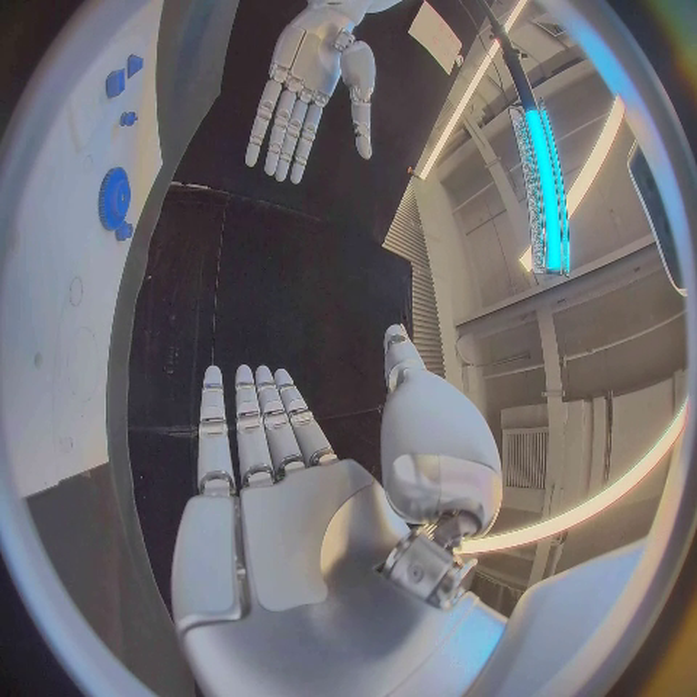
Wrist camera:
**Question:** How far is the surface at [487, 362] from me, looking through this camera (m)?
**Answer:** Roughly 1.92 meters

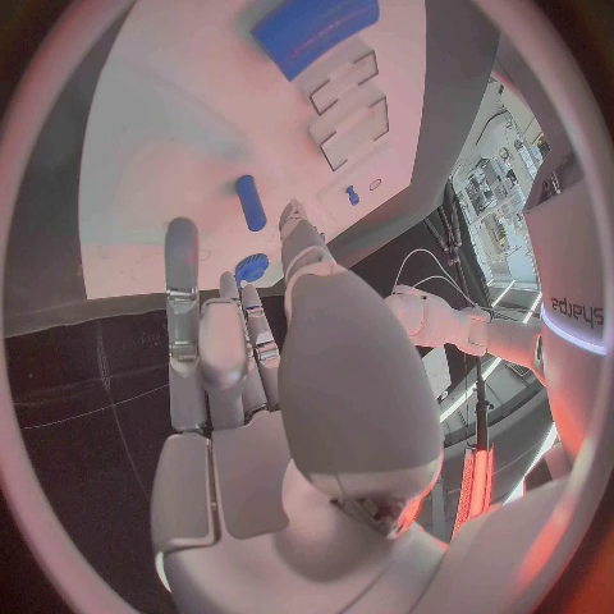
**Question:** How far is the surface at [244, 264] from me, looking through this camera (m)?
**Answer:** Roughly 0.26 meters

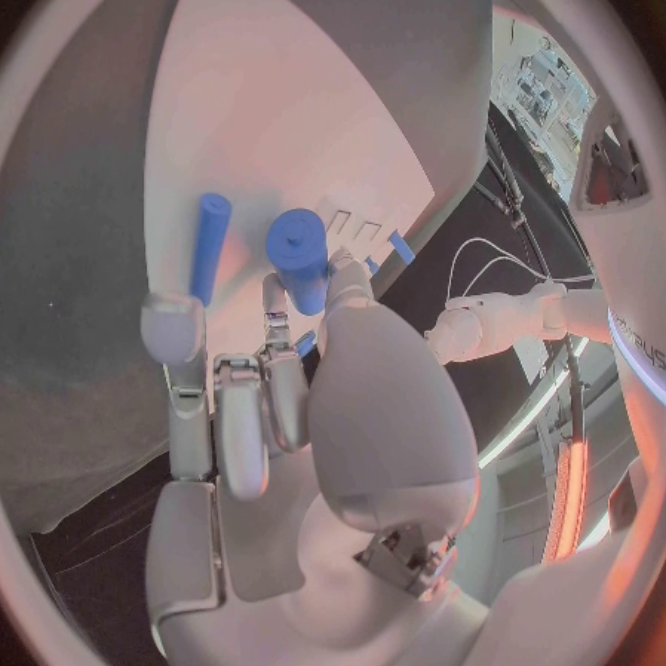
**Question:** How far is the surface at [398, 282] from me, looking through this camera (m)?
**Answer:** Roughly 0.75 meters

